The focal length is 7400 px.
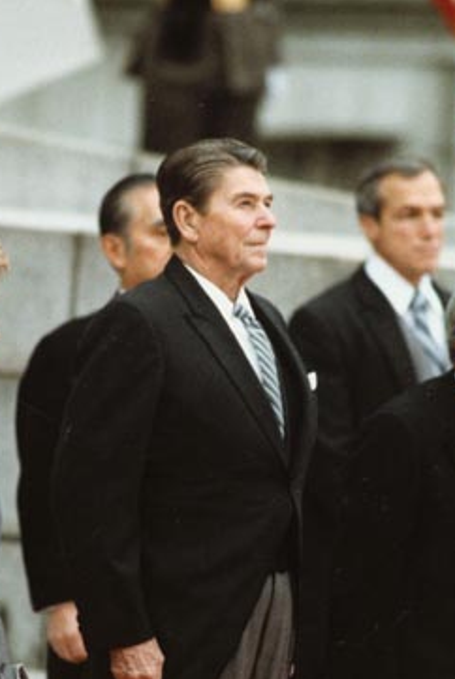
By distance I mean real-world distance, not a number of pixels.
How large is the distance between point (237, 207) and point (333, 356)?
4.13 m

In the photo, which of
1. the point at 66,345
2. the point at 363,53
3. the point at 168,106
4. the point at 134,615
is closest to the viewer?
the point at 134,615

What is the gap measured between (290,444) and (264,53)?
14746 millimetres

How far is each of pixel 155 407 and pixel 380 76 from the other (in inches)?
1068

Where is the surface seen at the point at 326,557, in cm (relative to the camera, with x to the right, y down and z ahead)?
(26, 58, 1960)

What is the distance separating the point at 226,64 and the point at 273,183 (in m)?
1.07

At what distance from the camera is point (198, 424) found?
15.0 m

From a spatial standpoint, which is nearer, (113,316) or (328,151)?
(113,316)

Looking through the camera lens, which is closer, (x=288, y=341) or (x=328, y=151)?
(x=288, y=341)

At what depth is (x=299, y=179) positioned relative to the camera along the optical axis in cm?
4181

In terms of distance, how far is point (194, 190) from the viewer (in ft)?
49.9

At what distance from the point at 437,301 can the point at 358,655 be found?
401cm

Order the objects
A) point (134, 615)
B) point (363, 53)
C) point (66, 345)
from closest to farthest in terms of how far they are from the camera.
point (134, 615)
point (66, 345)
point (363, 53)

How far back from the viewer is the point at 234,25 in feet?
97.8

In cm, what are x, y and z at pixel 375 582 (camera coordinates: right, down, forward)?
(32, 52, 1582)

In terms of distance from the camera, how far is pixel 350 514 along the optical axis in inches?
626

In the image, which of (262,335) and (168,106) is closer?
(262,335)

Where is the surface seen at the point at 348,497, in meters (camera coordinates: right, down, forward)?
(0.26, 0.34, 15.92)

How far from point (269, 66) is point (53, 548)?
12156mm

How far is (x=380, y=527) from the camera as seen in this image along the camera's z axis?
15803 mm

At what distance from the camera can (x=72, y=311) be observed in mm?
21627

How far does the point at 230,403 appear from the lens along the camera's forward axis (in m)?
15.1

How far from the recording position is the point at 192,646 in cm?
1492
